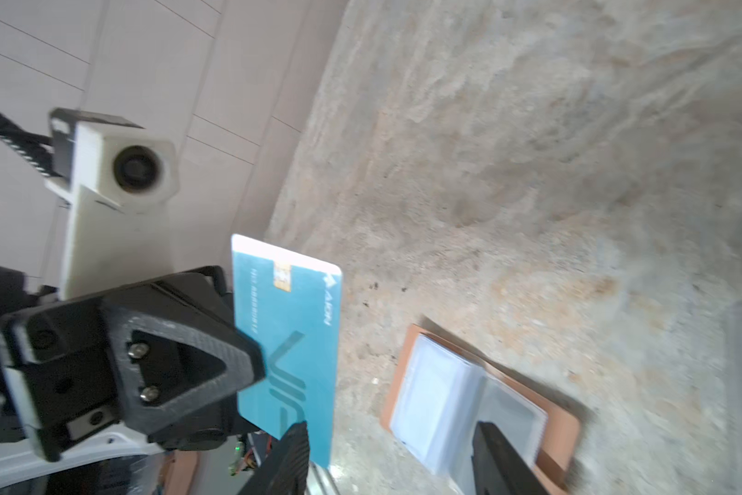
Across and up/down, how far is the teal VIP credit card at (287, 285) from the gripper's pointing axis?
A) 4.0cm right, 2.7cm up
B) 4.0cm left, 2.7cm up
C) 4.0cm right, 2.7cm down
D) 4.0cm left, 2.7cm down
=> B
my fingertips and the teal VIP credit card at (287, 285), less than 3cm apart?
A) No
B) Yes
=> A
